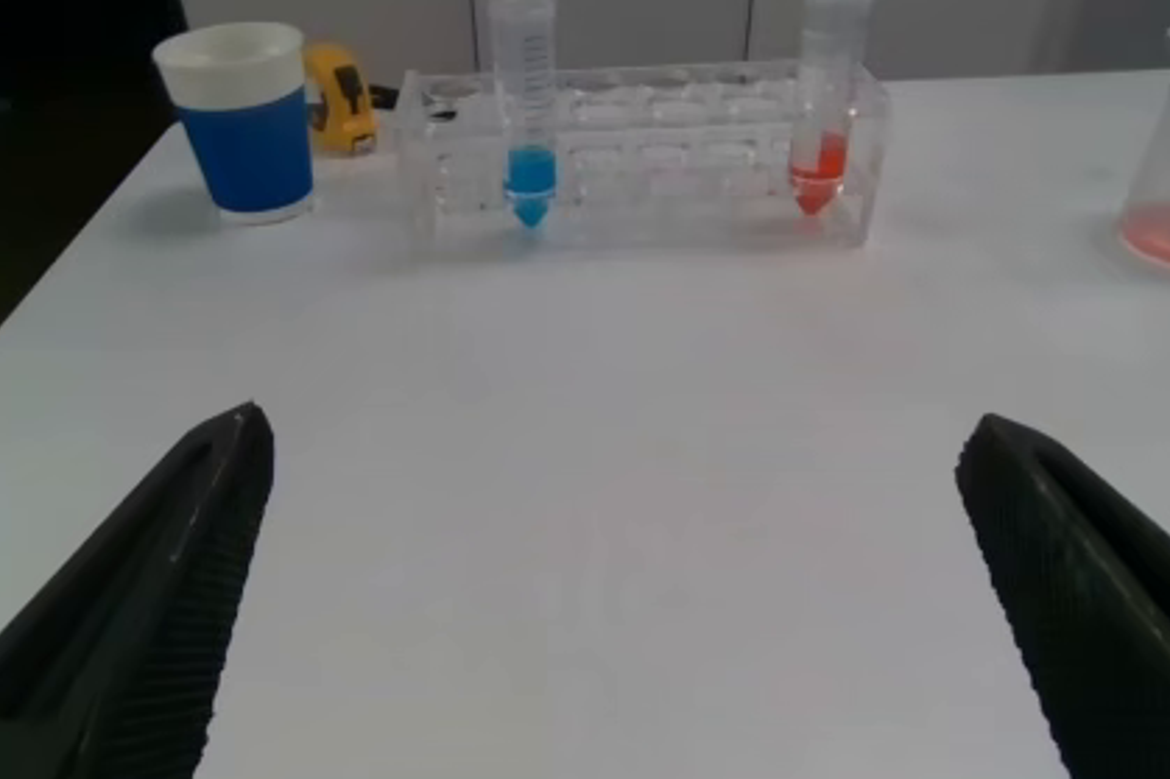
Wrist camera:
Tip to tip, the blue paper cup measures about 4.2 in.
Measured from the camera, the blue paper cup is 17.7 in away.
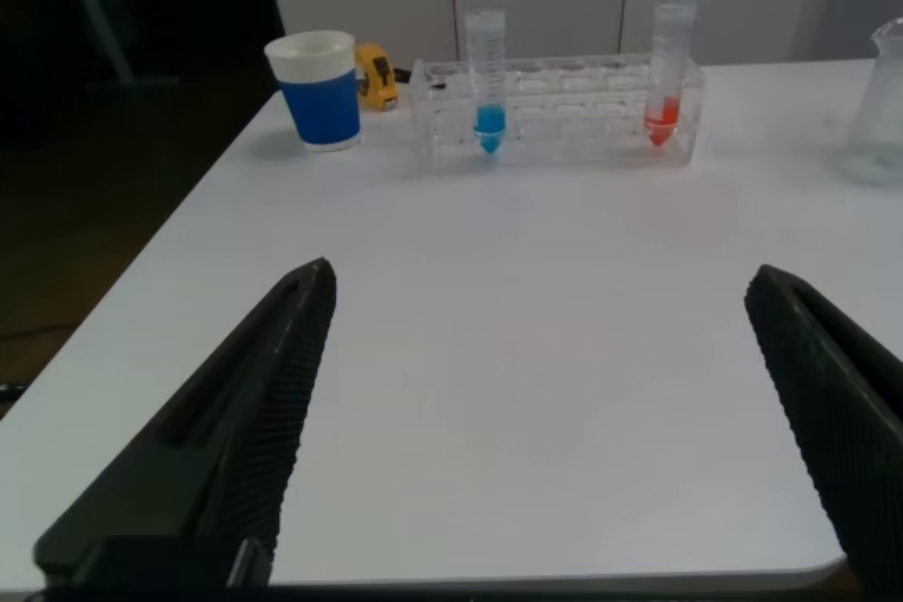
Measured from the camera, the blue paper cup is 17.7 in away.
